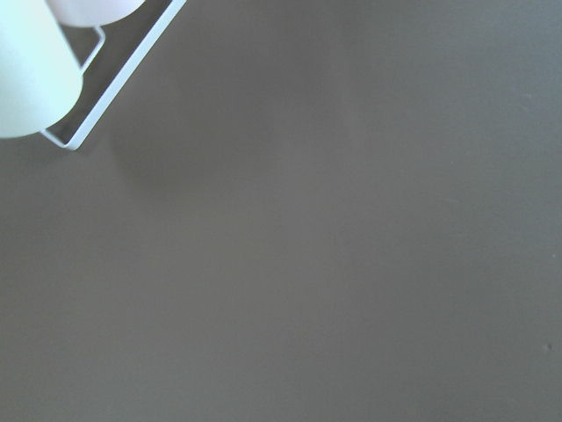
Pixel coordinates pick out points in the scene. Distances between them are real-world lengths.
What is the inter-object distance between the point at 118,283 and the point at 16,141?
0.14 m

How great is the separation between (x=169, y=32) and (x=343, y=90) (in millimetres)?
149

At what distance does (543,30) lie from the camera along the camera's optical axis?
32.9 cm

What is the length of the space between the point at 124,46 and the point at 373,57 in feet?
0.67

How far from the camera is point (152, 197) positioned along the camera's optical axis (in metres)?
0.34

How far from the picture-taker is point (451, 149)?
33.2 cm

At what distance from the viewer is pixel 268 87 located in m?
0.33

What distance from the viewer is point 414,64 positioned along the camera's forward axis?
0.33 metres

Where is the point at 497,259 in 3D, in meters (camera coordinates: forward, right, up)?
(0.334, 0.176, -0.038)

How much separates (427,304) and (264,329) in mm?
135

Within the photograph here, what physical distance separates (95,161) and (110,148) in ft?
0.05

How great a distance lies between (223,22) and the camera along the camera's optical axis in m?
0.33

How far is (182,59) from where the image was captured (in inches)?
13.11

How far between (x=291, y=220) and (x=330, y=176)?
0.05 meters

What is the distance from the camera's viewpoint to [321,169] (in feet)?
1.09

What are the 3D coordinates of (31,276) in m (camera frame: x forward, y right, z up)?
(0.337, -0.207, -0.052)

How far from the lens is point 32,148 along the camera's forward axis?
1.101 ft

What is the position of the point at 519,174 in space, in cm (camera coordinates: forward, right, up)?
(33.2, 19.4, 3.2)
